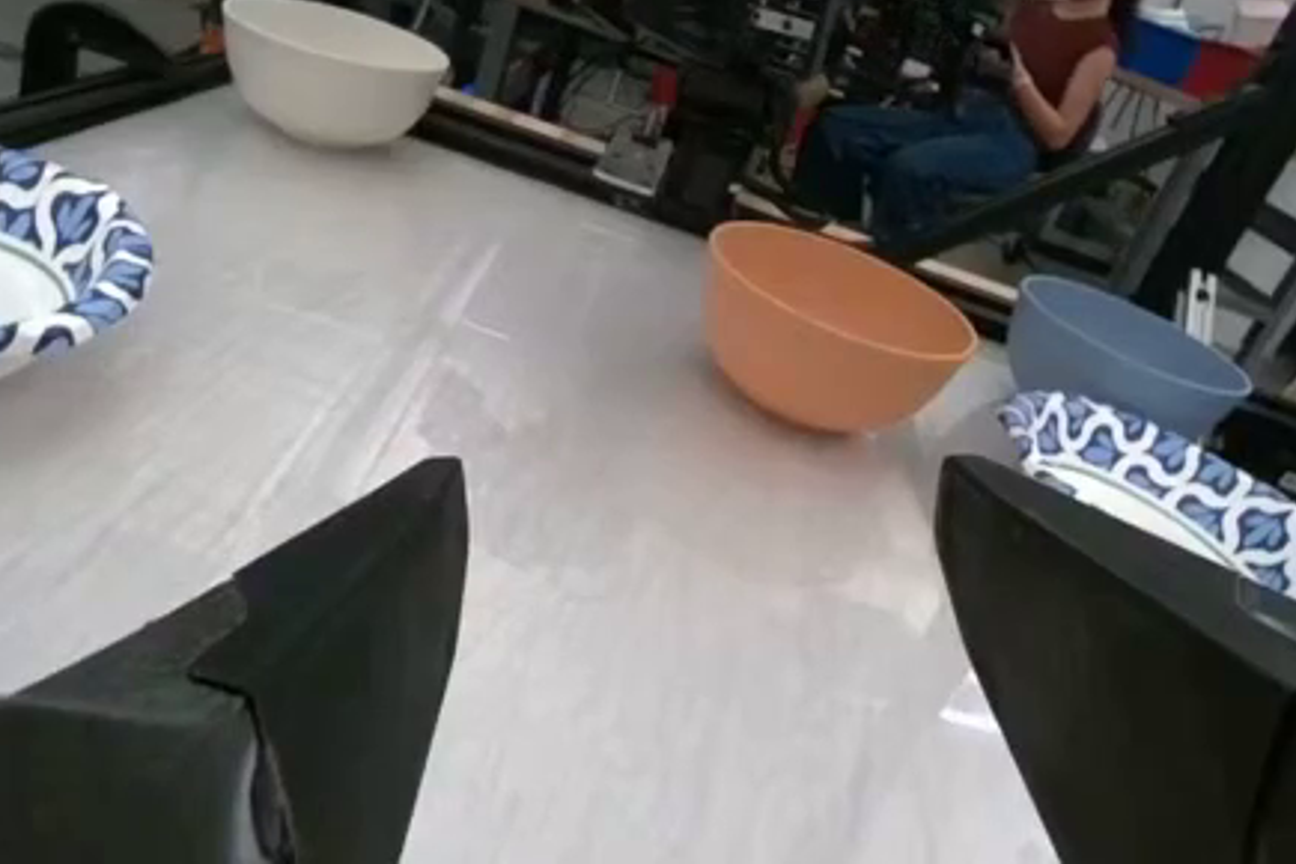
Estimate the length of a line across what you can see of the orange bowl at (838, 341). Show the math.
Physical size ~ 13.4 cm
Opposite edges: (708, 277), (937, 392)
Size in pixels = sqrt((937 - 708)**2 + (392 - 277)**2) = 256 px
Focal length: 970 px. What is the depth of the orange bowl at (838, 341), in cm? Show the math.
Distance from the camera = focal length * physical size / size in pixels = 970 * 13.4 / 256 = 50.8 cm
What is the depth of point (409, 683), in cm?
8.6
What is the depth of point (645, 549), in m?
0.389
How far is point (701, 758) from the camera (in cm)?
30.1
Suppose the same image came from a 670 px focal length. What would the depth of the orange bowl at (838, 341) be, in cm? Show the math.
Distance from the camera = focal length * physical size / size in pixels = 670 * 13.4 / 256 = 35.1 cm
